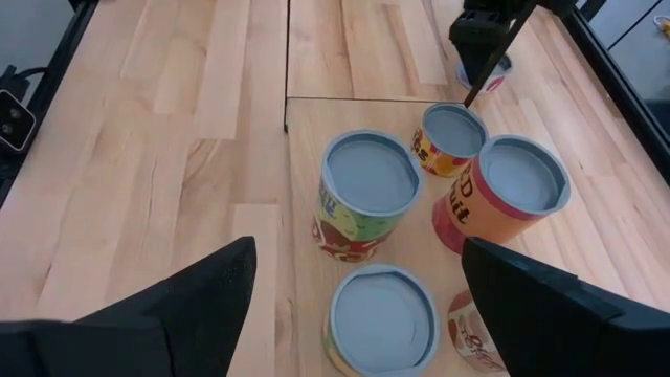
**Question:** The gripper must shift which way to line up with the carrot can at <450, 135>, left or right?
**Answer:** right

**Question:** Measured only along the gripper's pointing direction, how far away from the fingertips is the carrot can at <450, 135>?
**Answer:** 213 millimetres

